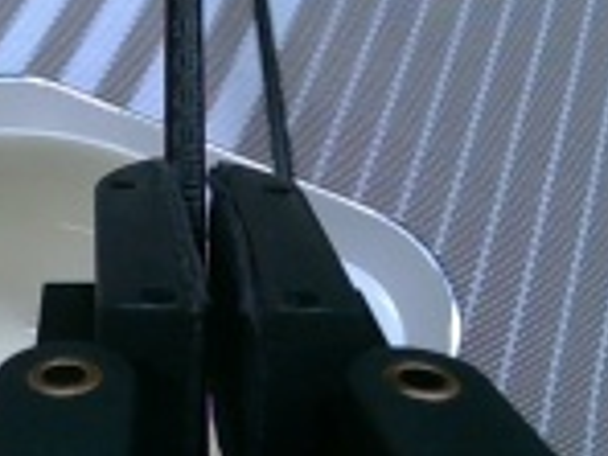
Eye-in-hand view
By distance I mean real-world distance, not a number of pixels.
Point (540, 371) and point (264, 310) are 7.5 inches apart.
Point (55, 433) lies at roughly 2.5 inches from the camera.
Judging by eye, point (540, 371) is 10.1 inches from the camera.
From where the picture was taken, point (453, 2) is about 12.2 inches away.
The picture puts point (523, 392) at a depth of 9.9 inches.
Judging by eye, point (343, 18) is 11.7 inches from the camera.
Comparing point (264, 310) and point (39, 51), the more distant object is point (39, 51).
